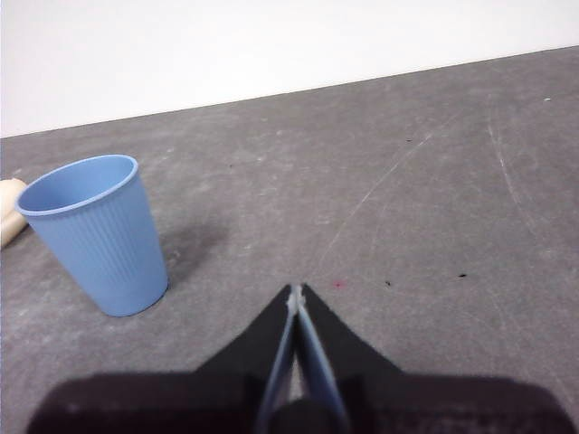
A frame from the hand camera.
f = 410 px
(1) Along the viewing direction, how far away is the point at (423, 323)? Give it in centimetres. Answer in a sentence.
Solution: The point at (423, 323) has a depth from the camera of 26.3 centimetres.
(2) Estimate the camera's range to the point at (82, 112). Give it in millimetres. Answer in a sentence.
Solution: The point at (82, 112) has a depth from the camera of 781 millimetres.
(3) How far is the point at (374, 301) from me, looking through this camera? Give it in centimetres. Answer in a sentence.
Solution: The camera is separated from the point at (374, 301) by 28.5 centimetres.
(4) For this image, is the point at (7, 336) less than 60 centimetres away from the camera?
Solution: yep
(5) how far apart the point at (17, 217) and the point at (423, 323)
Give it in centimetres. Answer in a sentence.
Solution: In the real scene, the point at (17, 217) and the point at (423, 323) are separated by 41.7 centimetres, point to point.
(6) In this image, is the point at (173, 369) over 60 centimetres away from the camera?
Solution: nope
